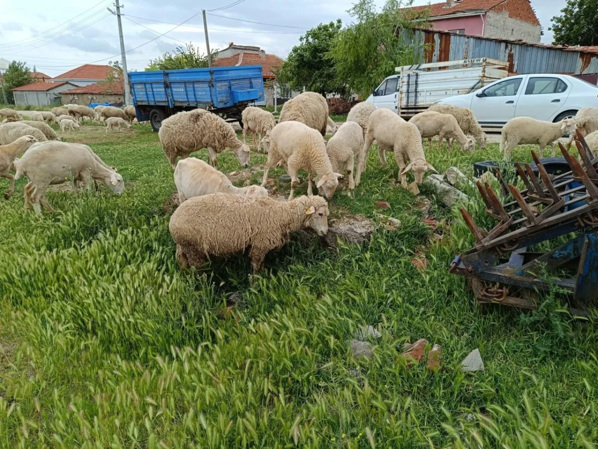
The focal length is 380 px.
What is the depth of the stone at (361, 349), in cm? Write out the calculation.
Edge pixels: (350, 348), (373, 348)
Real size ≈ 19.9 cm
Apparent size = 373 - 350 = 23 px
Distance from the camera = focal length · real size / apparent size = 380 · 19.9 / 23 = 328.8 cm
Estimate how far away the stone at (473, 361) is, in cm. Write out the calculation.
Edge pixels: (460, 364), (484, 364)
Real size ≈ 18.2 cm
Apparent size = 484 - 460 = 24 px
Distance from the camera = focal length · real size / apparent size = 380 · 18.2 / 24 = 288.2 cm
